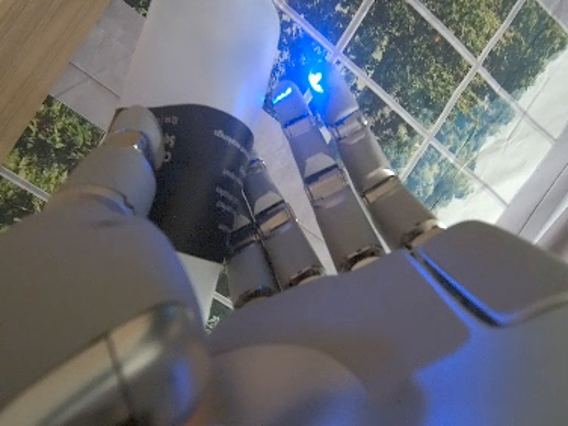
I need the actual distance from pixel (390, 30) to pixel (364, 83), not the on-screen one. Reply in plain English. approx 8.2 cm
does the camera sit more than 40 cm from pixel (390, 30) yes
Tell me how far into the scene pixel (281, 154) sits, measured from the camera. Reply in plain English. It's roughly 50.8 cm from the lens.
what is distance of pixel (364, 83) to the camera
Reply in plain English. Its depth is about 49.9 cm.
